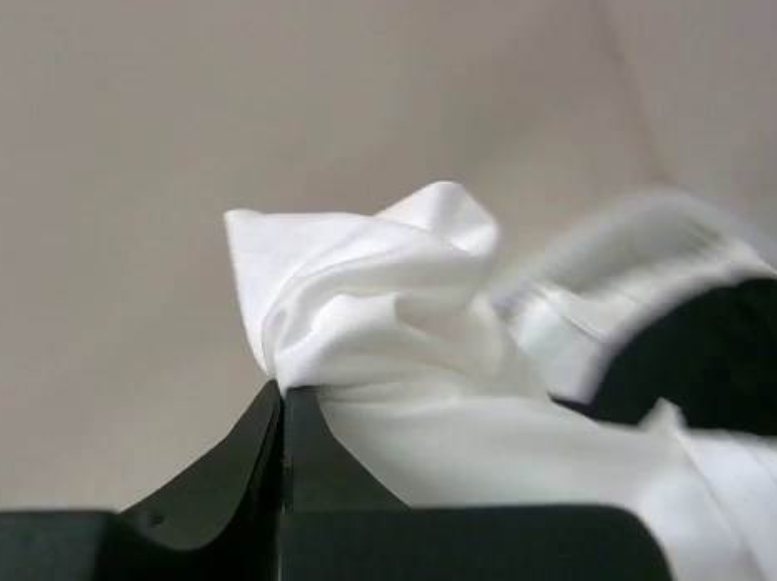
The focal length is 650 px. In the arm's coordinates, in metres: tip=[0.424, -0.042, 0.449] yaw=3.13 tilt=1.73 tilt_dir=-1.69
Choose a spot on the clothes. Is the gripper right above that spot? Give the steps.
Clothes: pixel (373, 303)
Spot straight below the gripper: (287, 393)
Offset right in the picture ≈ 0.027 m
Offset up in the picture ≈ 0.005 m
Picture right, in the arm's axes = (cos(yaw), sin(yaw)) = (cos(3.13), sin(3.13)) = (-1.000, 0.012)
Picture up, in the arm's axes = (-sin(yaw), cos(yaw)) = (-0.012, -1.000)
Move = offset right × picture right + offset up × picture up = 0.027 × (-1.000, 0.012) + 0.005 × (-0.012, -1.000) = (-0.027, -0.005) m
New position = tip + move = (0.424, -0.042) + (-0.027, -0.005) = (0.397, -0.047) m
Length of the move = √((-0.027)² + (-0.005)²) = 0.027 m
Lined up (within 0.02 m)? 0.027 ≥ 0.02, so no
